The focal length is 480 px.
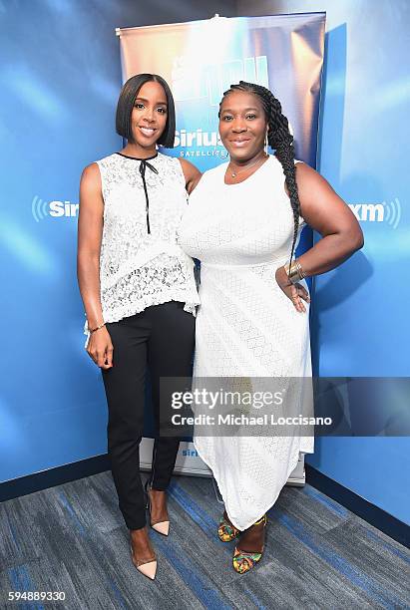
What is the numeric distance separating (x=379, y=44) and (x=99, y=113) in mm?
1187

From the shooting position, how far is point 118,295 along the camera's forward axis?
1.65m

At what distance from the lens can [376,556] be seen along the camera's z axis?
6.13 ft

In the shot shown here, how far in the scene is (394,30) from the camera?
1.72 metres

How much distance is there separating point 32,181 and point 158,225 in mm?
755

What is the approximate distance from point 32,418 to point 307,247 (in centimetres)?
148

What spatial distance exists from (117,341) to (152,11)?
63.3 inches

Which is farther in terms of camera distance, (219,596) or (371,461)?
(371,461)

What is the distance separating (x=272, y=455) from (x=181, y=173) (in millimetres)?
1051

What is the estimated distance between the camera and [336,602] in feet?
5.45

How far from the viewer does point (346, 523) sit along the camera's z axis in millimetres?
2062

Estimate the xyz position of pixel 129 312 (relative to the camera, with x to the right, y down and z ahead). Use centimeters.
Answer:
(-26, 3, 164)

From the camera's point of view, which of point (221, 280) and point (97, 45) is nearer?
point (221, 280)

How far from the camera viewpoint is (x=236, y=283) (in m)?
1.62

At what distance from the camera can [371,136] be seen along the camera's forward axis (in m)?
1.84

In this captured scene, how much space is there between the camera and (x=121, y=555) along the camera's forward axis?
1.88 metres

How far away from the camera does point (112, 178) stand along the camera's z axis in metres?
1.62

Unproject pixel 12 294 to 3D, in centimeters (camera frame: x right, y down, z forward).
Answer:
(-84, -5, 212)

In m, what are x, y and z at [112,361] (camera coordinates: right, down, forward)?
(-0.32, 0.20, 1.68)

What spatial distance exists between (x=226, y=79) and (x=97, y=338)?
1164 mm

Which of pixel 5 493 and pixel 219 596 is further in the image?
pixel 5 493
